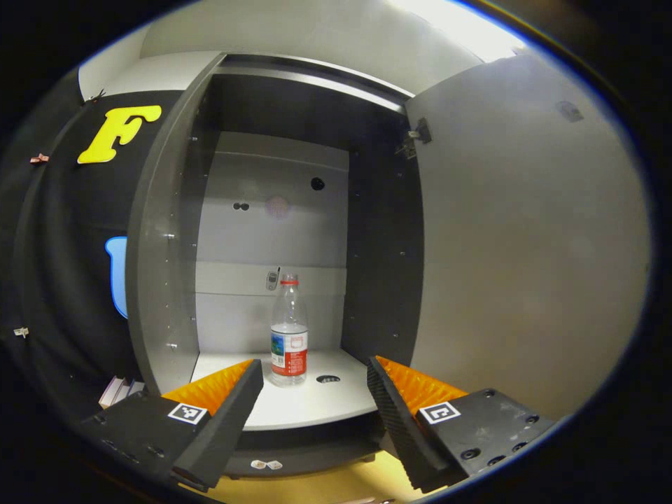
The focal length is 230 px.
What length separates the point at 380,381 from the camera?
4.42 inches

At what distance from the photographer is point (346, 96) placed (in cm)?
29.8

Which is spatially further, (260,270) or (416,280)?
(260,270)

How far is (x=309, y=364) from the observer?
0.434 metres

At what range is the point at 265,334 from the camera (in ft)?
1.530

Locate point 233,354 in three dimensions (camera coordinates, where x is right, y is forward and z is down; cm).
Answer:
(-23.3, 43.0, 27.3)

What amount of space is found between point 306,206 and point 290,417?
0.495 metres

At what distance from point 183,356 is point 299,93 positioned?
54.4cm

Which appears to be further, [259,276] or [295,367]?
[259,276]

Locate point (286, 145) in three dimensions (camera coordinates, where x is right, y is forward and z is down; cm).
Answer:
(-12.2, 51.6, -31.9)

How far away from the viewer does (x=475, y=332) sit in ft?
0.700

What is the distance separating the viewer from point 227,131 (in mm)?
449

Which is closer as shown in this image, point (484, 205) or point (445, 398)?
point (445, 398)

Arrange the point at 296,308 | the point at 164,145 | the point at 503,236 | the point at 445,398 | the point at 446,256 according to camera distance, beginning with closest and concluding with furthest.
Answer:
the point at 445,398, the point at 164,145, the point at 503,236, the point at 446,256, the point at 296,308

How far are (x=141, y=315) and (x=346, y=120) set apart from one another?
50.0cm

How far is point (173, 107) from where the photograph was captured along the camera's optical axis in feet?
0.505

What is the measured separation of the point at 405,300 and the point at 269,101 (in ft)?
1.547

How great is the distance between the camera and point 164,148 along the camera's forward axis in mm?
154

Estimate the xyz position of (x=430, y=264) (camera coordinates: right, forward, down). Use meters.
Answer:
(0.135, 0.301, 0.019)

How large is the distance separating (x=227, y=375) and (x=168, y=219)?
22.5cm

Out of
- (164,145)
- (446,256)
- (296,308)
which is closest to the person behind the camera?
(164,145)

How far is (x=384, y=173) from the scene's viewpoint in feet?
1.396

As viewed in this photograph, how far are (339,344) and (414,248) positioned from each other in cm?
36.4
